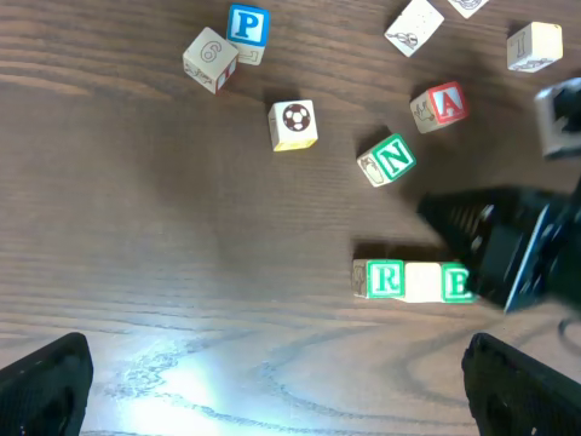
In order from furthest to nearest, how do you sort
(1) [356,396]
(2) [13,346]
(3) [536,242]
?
(1) [356,396] > (2) [13,346] > (3) [536,242]

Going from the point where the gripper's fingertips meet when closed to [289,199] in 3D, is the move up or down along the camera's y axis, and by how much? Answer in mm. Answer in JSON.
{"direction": "up", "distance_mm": 49}

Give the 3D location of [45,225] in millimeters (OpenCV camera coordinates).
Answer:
(-182, 6, 283)

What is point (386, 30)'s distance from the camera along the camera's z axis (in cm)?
35.1

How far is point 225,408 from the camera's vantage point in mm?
300

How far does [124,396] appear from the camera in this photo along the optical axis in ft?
0.936

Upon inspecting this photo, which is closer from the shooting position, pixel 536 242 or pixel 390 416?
pixel 536 242

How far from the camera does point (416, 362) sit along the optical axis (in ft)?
1.095

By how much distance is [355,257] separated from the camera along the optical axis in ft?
1.080

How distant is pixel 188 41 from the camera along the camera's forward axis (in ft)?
1.032

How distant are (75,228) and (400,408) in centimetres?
29.6

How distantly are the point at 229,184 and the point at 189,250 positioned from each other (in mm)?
60

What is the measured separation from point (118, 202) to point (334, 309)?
0.190 m

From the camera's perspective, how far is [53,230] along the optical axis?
28.4 centimetres

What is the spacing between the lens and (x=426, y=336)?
1.107 ft

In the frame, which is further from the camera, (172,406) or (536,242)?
(172,406)

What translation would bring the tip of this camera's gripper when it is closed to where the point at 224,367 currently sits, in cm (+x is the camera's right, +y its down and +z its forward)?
(-4.6, 8.2, 20.6)

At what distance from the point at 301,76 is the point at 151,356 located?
254mm

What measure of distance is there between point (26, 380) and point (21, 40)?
313 millimetres

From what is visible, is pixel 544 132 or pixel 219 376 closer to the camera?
pixel 544 132

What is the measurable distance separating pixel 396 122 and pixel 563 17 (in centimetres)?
21.2

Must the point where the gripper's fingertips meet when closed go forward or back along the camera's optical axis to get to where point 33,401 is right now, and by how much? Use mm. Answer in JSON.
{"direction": "back", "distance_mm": 19}

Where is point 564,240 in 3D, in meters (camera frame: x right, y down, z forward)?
(0.145, 0.012, 0.213)

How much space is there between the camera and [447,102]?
32.2 cm

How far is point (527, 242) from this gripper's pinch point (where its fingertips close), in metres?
0.171

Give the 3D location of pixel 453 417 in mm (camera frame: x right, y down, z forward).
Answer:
(138, 169, 337)

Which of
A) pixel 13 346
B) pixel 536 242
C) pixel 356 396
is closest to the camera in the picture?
pixel 536 242
